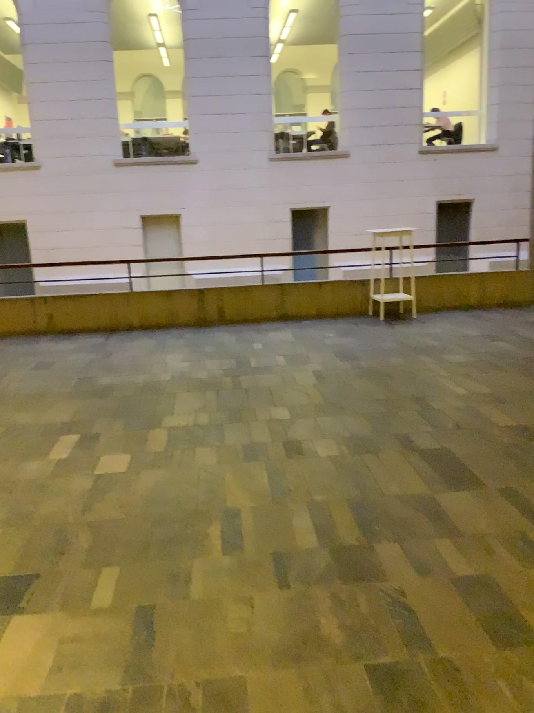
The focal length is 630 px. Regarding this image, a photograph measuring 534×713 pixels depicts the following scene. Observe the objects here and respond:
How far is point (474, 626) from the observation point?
2.26m

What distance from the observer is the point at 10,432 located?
4492mm

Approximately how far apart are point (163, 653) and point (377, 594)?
85 centimetres

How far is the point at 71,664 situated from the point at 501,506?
213 cm

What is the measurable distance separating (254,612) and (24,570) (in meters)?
1.07

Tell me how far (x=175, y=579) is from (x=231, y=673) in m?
0.63

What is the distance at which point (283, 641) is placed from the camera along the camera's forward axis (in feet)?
7.30

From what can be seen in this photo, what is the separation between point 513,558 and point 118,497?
2.00 m

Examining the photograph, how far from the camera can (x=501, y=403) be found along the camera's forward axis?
478 cm

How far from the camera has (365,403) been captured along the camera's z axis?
16.0ft

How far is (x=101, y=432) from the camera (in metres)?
4.44

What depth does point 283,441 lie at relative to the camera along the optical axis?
164 inches

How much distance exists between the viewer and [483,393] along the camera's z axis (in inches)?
197

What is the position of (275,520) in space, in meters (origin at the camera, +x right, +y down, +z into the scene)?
(0.04, 0.81, 3.10)

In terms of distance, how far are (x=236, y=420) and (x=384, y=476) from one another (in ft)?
4.54

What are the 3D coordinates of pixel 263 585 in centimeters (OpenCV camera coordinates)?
(-2, 94, 257)

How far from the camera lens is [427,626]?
2.27 meters

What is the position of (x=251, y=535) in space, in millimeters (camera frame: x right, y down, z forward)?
(-73, 846, 2965)
